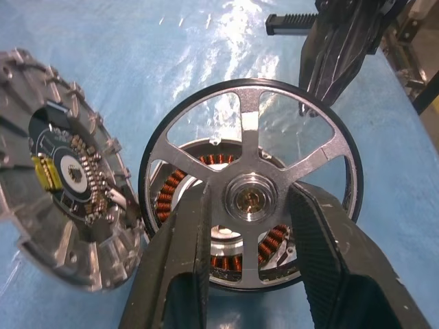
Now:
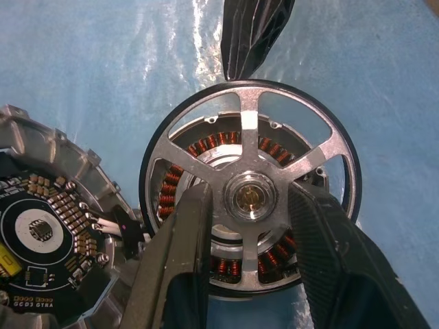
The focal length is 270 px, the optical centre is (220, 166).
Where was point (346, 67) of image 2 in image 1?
hidden
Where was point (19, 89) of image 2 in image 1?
[69, 72]
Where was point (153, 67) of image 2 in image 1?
[185, 89]
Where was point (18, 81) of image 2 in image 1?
[71, 66]
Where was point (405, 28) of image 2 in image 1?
[392, 122]
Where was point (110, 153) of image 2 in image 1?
[126, 141]
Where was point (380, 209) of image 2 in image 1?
hidden
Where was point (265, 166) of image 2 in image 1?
moved
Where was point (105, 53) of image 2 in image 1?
[149, 67]
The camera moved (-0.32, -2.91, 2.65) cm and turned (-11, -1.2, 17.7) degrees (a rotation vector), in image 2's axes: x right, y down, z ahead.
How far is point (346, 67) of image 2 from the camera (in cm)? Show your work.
Match in image 1: hidden, so can't triangulate
Depth ≈ 20.2 cm
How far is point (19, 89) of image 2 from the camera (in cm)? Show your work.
Match in image 1: (69, 72)
Lens distortion: too large to triangulate
Depth ≈ 23.7 cm
